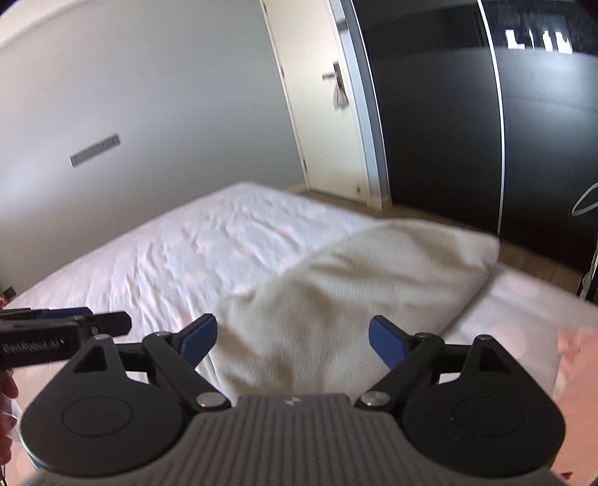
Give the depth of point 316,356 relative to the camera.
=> 358 millimetres
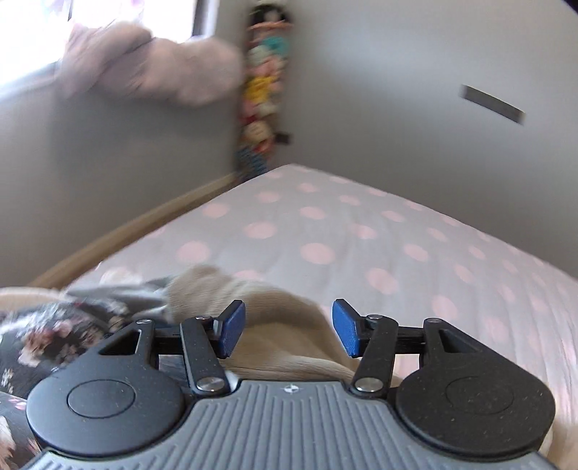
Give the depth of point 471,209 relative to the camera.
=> 1472 millimetres
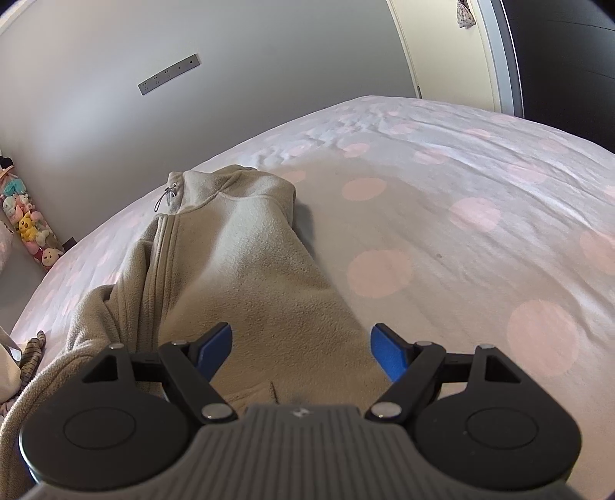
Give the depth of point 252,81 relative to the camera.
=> 1637 millimetres
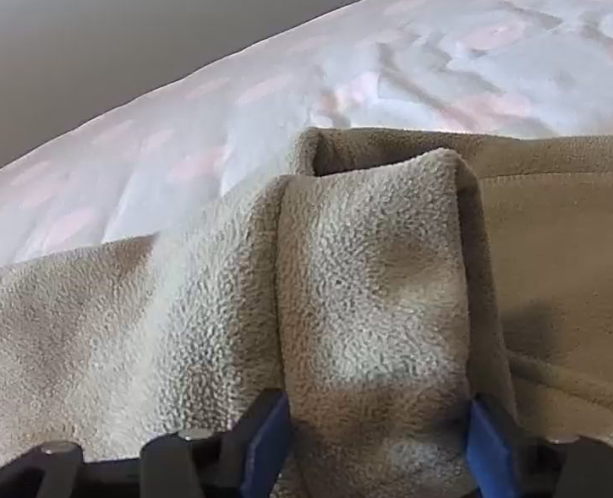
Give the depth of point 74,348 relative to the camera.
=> 217 millimetres
